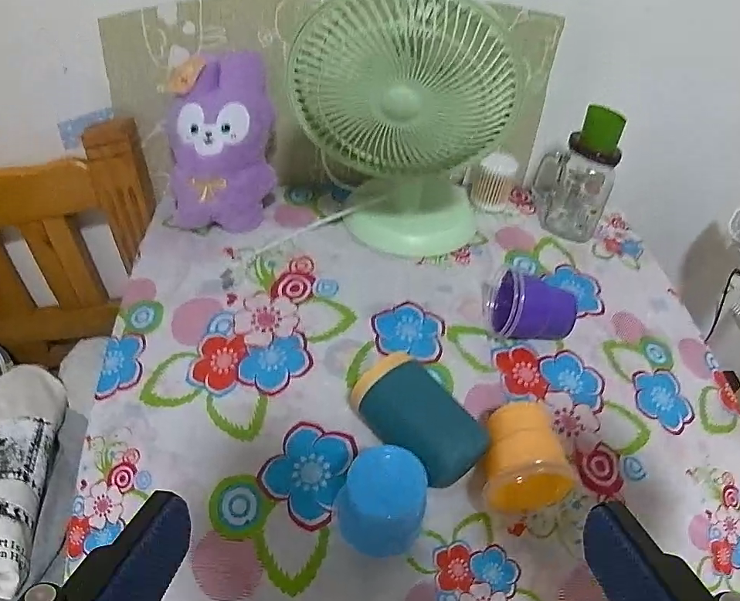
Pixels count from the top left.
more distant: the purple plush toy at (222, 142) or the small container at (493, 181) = the small container
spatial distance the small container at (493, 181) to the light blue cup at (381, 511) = 48.2 cm
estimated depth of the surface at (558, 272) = 57.2 cm
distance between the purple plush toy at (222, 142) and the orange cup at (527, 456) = 46.8 cm
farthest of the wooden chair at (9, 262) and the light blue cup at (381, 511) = the wooden chair
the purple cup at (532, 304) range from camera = 44.4 cm
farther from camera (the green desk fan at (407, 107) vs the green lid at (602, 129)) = the green lid
